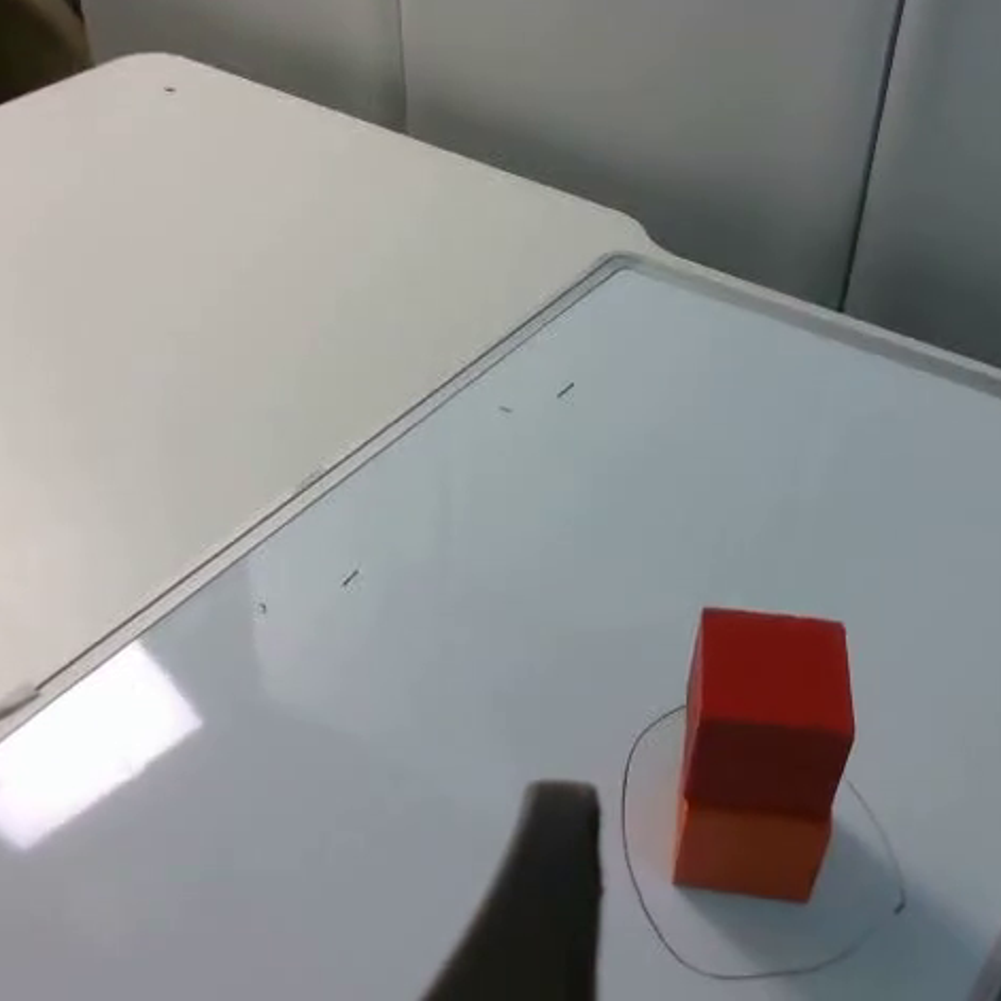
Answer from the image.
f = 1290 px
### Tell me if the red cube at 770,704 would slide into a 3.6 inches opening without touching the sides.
yes

